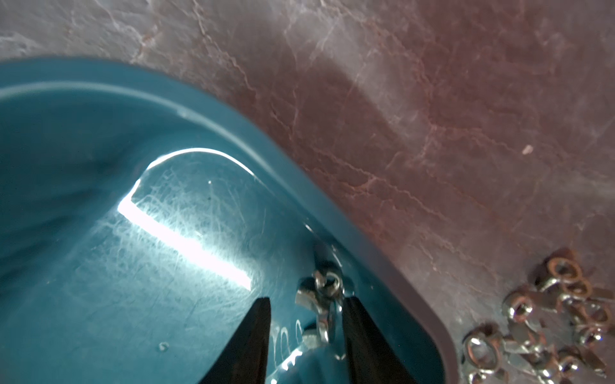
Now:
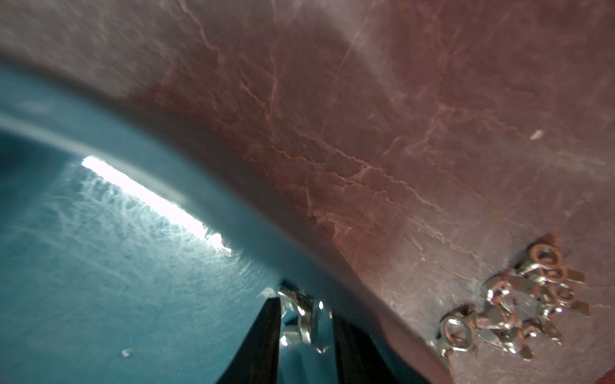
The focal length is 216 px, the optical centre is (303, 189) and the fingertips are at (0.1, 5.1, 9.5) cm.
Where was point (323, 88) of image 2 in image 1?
[333, 114]
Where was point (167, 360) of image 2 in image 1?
[196, 358]
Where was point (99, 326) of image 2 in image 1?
[145, 316]
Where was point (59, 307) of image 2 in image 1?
[118, 294]
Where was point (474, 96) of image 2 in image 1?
[461, 117]
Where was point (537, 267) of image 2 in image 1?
[557, 282]
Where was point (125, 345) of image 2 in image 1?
[162, 337]
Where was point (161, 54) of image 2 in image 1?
[217, 94]
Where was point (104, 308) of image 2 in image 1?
[152, 298]
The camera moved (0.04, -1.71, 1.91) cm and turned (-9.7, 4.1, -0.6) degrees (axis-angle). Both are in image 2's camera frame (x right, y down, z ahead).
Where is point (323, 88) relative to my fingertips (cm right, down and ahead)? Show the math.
Same point in image 1: (333, 114)
Lens distortion: small
Corrected for the turn = (333, 114) rotated by (9.7, -4.1, 0.6) degrees = (320, 71)
Parallax in y = 71 - 88 = -17 px
Pixels from centre = 71 - 189 = -118 px
Depth = (focal length × move down - pixels from centre × move ahead) / parallax = (216 × (-1.71) - (-118) × 1.91) / (-17) = (-369.36 - (-225.38)) / (-17) = -143.98 / (-17) = 8.5 cm
Right of the camera ≈ 0.8 cm
Down from the camera ≈ -3.7 cm
Offset = (right, down, depth) - fingertips = (0.8, -3.7, 8.5) - (0.1, 5.1, 9.5) = (0.7, -8.8, -1.0) cm
If I closed now, would that point be between the fingertips? no
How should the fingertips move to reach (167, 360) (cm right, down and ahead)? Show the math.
Same point in image 1: (196, 358)
Lens distortion: small
Corrected for the turn = (196, 358) rotated by (9.7, -4.1, 0.6) degrees = (187, 309)
Parallax in y = 309 - 360 = -51 px
Pixels from centre = 309 - 189 = 120 px
Depth = (focal length × move down - pixels from centre × move ahead) / parallax = (216 × (-1.71) - 120 × 1.91) / (-51) = (-369.36 - 229.2) / (-51) = -598.56 / (-51) = 11.7 cm
Right of the camera ≈ -7.4 cm
Down from the camera ≈ 8.7 cm
Offset = (right, down, depth) - fingertips = (-7.4, 8.7, 11.7) - (0.1, 5.1, 9.5) = (-7.5, 3.6, 2.2) cm
If I closed now, would that point be between the fingertips? no
